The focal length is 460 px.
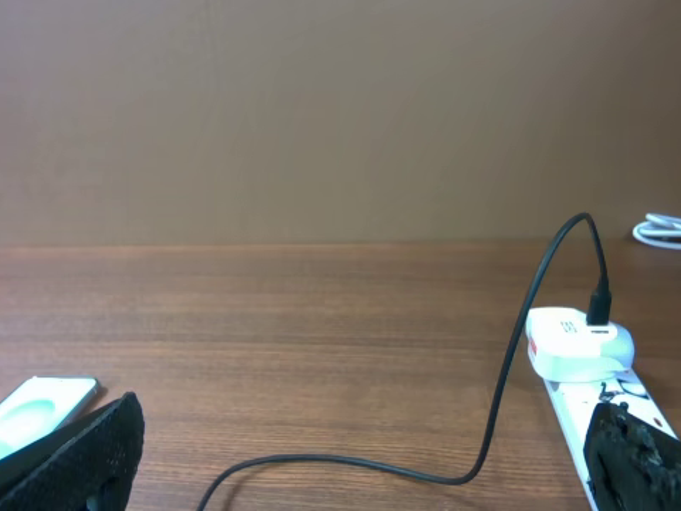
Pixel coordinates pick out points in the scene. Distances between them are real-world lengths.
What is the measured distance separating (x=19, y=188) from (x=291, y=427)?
1.887 ft

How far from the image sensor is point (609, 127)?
0.543 meters

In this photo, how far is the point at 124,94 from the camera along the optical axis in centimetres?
59.1

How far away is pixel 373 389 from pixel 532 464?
129 mm

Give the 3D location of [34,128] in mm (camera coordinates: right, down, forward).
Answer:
(-403, -168, 626)

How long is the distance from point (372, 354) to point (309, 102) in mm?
325

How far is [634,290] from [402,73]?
35.9cm

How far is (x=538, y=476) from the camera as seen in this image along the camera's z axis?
28.7 centimetres

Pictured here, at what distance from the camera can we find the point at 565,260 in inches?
21.84

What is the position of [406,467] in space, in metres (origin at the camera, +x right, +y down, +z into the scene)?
(0.044, 0.140, 0.301)

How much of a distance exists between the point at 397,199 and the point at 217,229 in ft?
0.849

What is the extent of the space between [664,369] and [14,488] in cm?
44.0

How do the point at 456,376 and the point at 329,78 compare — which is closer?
the point at 456,376

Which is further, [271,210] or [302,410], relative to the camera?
[271,210]

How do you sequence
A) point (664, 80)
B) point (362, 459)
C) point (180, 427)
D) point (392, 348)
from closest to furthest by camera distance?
point (362, 459) < point (180, 427) < point (392, 348) < point (664, 80)

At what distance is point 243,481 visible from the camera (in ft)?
0.993

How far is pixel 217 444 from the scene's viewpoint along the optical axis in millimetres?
333

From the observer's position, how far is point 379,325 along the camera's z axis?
0.454 m

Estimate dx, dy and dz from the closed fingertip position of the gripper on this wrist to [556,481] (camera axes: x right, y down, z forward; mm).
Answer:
(132, 108, 187)

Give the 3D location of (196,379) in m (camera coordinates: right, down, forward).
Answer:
(-0.123, 0.106, 0.401)

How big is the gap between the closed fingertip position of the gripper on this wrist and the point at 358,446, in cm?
24.8

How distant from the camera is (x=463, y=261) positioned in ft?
1.868

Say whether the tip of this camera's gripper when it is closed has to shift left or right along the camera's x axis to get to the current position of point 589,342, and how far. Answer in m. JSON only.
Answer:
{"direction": "right", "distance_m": 0.173}

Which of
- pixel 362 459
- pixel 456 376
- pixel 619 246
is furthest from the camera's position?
pixel 619 246

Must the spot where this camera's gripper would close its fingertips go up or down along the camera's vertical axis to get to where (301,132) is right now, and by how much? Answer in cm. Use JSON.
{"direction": "up", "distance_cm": 19.1}

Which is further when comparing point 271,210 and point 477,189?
point 271,210

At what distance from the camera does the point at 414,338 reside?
43.0cm
